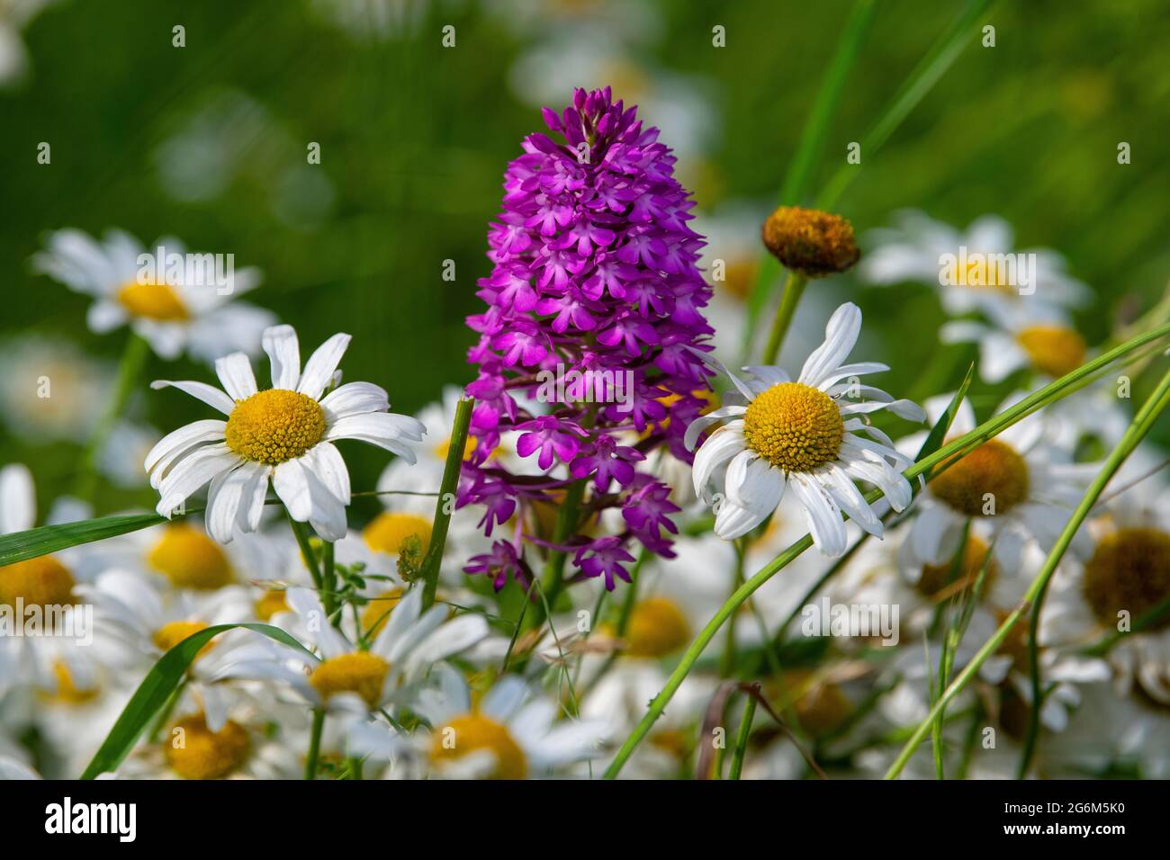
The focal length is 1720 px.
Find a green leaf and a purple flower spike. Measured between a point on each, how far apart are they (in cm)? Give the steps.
Green leaf: at (163, 692), depth ≈ 25.1 cm
Purple flower spike: at (589, 334), depth ≈ 25.0 cm
Offset across the image ≈ 8.1 cm
Depth offset = 25.1 - 25.0 = 0.1 cm
Straight-line distance = √(offset across the image² + depth offset²) = √(8.1² + 0.1²) = 8.1 cm
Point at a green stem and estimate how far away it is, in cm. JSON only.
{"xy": [445, 501], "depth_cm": 24.7}
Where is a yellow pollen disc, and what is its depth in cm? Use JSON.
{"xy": [275, 426], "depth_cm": 25.3}
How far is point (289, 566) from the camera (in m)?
0.305
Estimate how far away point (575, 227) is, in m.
0.243
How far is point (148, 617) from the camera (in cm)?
29.1
